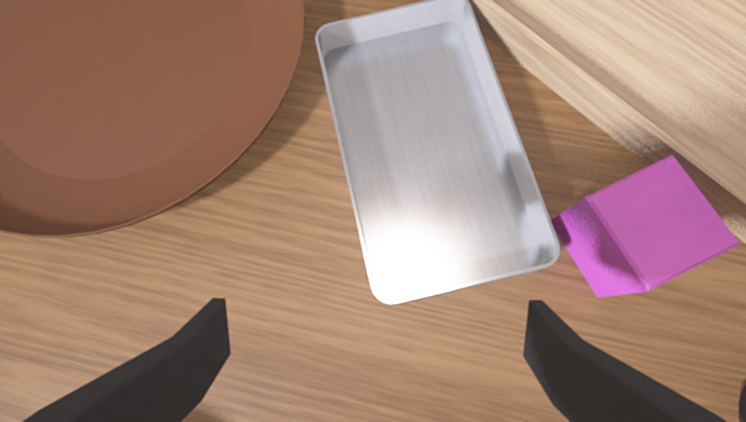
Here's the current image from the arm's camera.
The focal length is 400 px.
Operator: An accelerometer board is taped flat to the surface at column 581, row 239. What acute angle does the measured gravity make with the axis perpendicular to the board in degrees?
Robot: around 90 degrees
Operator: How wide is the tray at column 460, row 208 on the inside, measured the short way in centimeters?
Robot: around 9.4 centimetres
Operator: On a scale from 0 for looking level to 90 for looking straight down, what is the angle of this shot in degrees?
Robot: around 74 degrees
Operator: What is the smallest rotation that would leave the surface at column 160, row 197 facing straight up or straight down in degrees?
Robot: around 20 degrees
